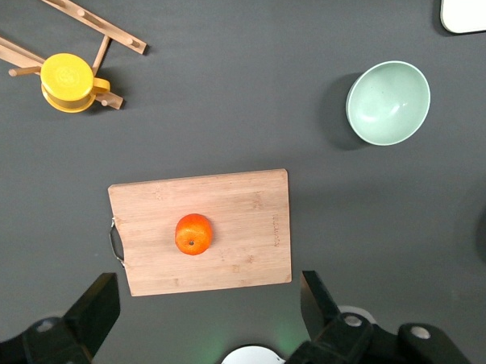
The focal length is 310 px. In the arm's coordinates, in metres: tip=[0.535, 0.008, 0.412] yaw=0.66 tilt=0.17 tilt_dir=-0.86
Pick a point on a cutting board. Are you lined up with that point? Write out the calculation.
Cutting board: at (245, 206)
Where the gripper would land: (222, 150)
Offset right in the picture ≈ 0.040 m
Offset up in the picture ≈ -0.107 m
Picture right, in the arm's axes = (cos(yaw), sin(yaw)) = (cos(0.66), sin(0.66)) = (0.790, 0.613)
Picture up, in the arm's axes = (-sin(yaw), cos(yaw)) = (-0.613, 0.790)
Move = offset right · picture right + offset up · picture up = 0.040 · (0.790, 0.613) + (-0.107) · (-0.613, 0.790) = (0.097, -0.060) m
Goal = tip + move = (0.535, 0.008) + (0.097, -0.060) = (0.632, -0.052) m
Distance to move = √(0.097² + (-0.060)²) = 0.114 m
Lined up (within 0.02 m)? 0.114 ≥ 0.02, so no
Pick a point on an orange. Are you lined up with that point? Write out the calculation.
Orange: at (193, 235)
Where the gripper would land: (222, 150)
Offset right in the picture ≈ -0.055 m
Offset up in the picture ≈ -0.136 m
Picture right, in the arm's axes = (cos(yaw), sin(yaw)) = (cos(0.66), sin(0.66)) = (0.790, 0.613)
Picture up, in the arm's axes = (-sin(yaw), cos(yaw)) = (-0.613, 0.790)
Move = offset right · picture right + offset up · picture up = -0.055 · (0.790, 0.613) + (-0.136) · (-0.613, 0.790) = (0.040, -0.141) m
Goal = tip + move = (0.535, 0.008) + (0.040, -0.141) = (0.575, -0.133) m
Distance to move = √(0.040² + (-0.141)²) = 0.147 m
Lined up (within 0.02 m)? 0.147 ≥ 0.02, so no
